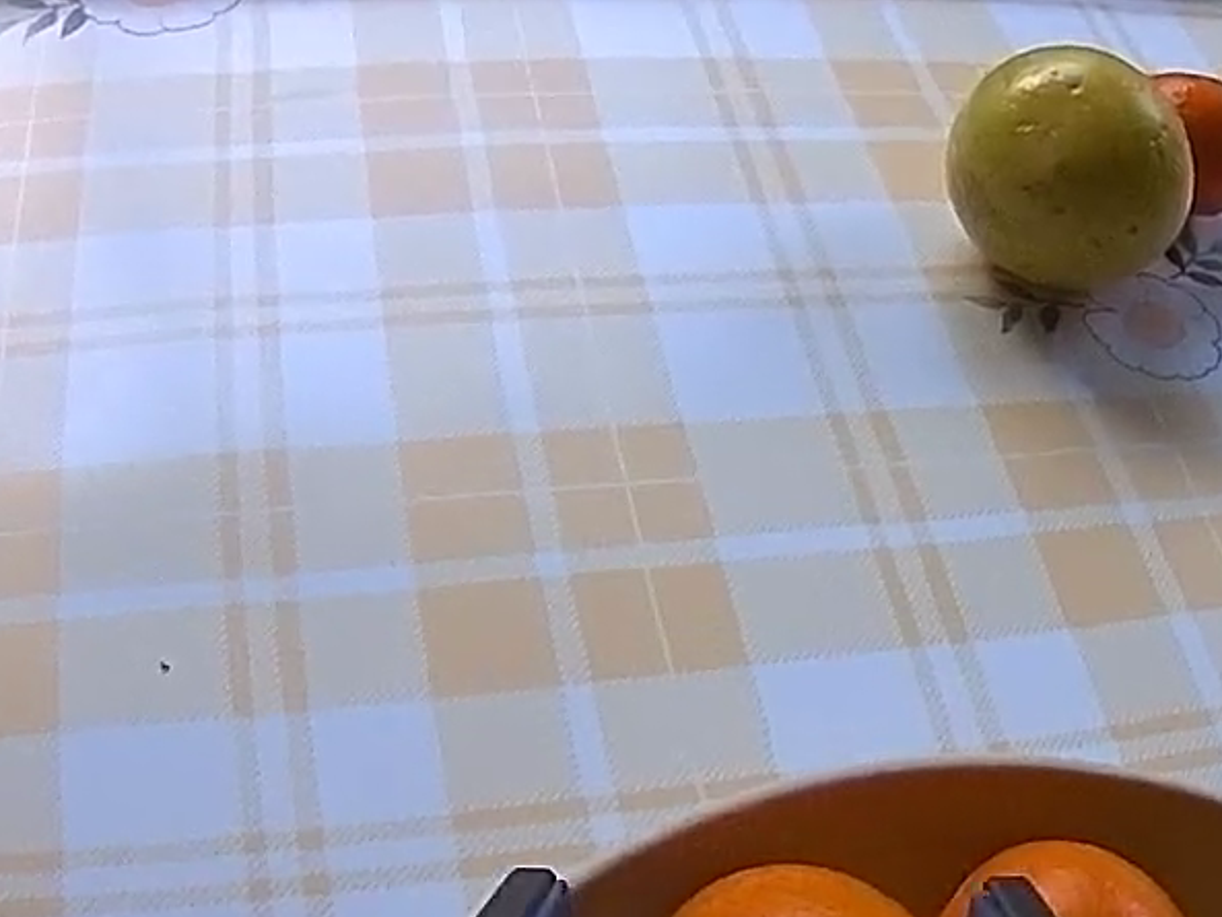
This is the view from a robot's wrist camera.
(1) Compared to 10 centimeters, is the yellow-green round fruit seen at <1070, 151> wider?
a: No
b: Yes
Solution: a
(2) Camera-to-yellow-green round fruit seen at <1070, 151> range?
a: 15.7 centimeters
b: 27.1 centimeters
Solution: b
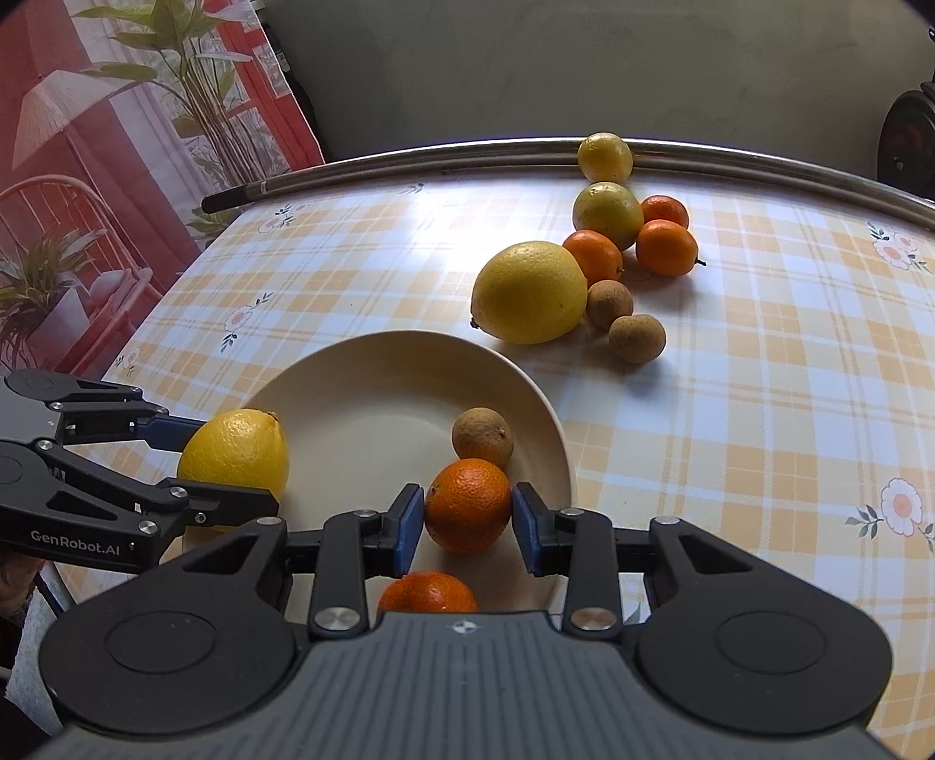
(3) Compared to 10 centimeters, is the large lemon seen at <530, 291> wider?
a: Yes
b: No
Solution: b
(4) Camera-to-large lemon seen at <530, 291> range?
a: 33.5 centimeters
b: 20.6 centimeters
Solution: b
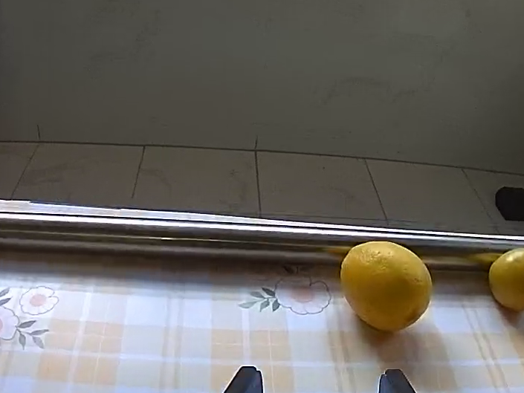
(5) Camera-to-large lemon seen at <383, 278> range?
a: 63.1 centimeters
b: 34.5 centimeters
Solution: b
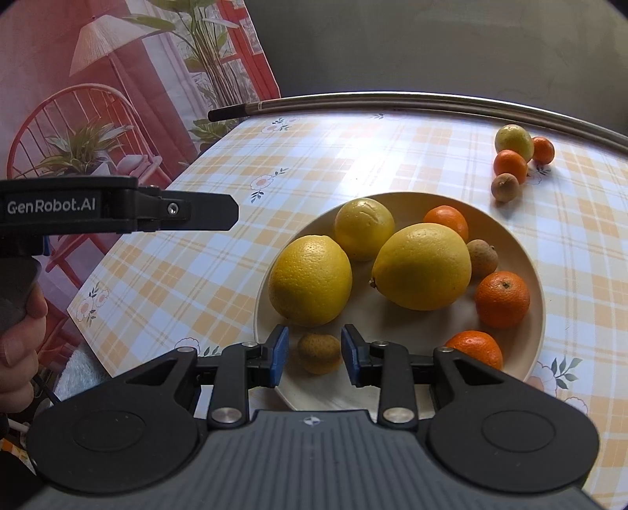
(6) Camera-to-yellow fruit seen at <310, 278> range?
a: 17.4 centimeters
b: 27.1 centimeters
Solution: a
